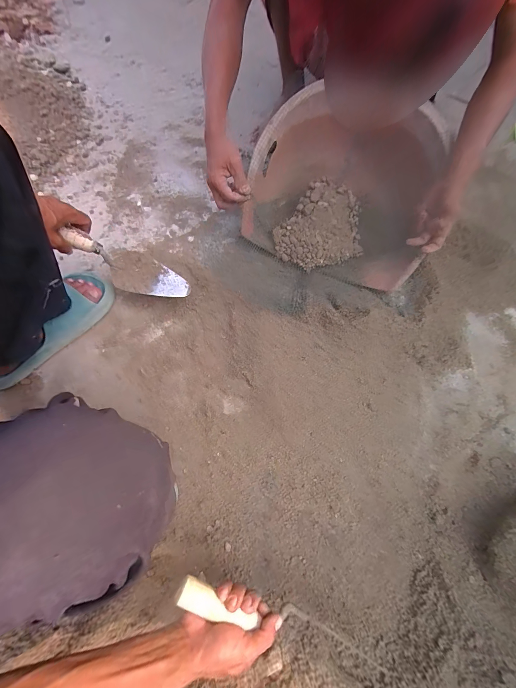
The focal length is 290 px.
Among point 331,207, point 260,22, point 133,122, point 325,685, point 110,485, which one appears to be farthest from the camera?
point 260,22

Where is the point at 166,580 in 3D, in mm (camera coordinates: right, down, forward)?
(-150, 386, 472)

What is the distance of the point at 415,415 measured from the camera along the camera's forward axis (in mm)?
568

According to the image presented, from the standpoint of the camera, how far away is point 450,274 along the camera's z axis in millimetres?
649

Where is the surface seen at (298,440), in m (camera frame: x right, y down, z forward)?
(0.076, 0.182, 0.546)

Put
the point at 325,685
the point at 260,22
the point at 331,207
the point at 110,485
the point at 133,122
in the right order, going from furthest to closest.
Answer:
the point at 260,22 → the point at 133,122 → the point at 331,207 → the point at 325,685 → the point at 110,485

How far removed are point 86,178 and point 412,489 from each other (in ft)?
3.338

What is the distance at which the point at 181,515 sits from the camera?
50.8 centimetres

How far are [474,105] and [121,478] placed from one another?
2.665 feet

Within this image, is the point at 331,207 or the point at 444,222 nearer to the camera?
the point at 444,222

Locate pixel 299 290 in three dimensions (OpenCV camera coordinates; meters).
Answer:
(0.087, -0.113, 0.605)

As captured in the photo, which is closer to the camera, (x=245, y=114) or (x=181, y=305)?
(x=181, y=305)

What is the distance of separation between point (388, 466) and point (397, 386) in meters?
0.154

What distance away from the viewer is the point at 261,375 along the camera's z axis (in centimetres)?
57.3

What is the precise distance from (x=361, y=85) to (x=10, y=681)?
1073 millimetres

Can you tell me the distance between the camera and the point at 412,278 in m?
0.657

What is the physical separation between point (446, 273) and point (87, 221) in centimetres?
73.7

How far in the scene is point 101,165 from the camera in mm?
741

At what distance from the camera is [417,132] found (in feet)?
2.079

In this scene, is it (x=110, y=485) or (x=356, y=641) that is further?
(x=356, y=641)

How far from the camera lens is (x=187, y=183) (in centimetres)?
74.3

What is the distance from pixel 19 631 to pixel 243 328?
1.954 feet

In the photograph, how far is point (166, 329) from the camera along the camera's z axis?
615mm
